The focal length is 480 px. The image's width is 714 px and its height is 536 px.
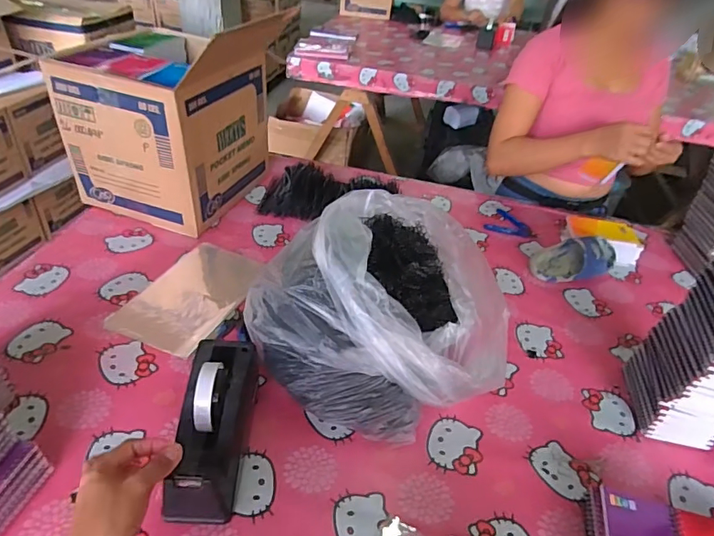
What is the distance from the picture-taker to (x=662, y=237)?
1.15 metres

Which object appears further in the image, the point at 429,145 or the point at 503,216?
the point at 429,145

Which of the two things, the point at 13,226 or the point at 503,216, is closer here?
the point at 503,216

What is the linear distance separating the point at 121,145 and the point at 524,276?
0.83 m

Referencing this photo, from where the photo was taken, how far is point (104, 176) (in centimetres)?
98.9

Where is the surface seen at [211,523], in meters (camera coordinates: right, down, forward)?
(-0.170, 0.297, 0.565)

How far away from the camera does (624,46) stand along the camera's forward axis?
1118 mm

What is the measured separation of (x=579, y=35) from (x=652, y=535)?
1.14 metres

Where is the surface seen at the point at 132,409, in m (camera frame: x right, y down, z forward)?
(-0.311, 0.196, 0.675)

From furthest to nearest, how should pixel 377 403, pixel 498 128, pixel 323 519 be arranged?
pixel 498 128 → pixel 377 403 → pixel 323 519

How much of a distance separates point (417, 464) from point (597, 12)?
46.63 inches

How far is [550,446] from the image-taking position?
68.5 cm

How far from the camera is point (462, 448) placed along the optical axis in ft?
2.19

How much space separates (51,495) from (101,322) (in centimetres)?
28.9

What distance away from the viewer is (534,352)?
0.83m

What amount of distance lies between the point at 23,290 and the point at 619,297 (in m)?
1.12

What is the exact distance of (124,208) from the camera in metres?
1.04

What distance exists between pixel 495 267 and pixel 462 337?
1.093 ft

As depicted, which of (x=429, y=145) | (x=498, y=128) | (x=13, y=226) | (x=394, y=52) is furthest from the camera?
(x=429, y=145)

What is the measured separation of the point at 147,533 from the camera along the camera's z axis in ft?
1.82

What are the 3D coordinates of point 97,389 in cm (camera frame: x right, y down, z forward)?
(-37.2, 17.4, 69.9)

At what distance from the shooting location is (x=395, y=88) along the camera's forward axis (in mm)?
2140

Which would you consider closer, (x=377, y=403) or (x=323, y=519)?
(x=323, y=519)
